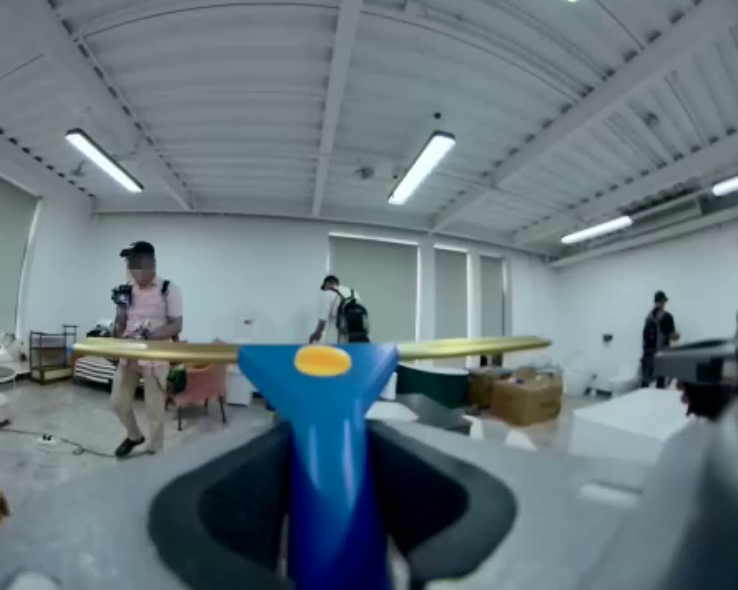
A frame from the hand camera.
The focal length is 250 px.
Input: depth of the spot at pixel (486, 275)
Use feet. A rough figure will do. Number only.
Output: 15
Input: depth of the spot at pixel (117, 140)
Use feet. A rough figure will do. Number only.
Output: 5
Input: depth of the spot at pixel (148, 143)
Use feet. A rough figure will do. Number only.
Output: 6
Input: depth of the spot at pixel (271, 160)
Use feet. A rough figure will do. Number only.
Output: 8
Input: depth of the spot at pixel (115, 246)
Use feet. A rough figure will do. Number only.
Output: 9
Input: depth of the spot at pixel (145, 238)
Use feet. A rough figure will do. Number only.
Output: 9
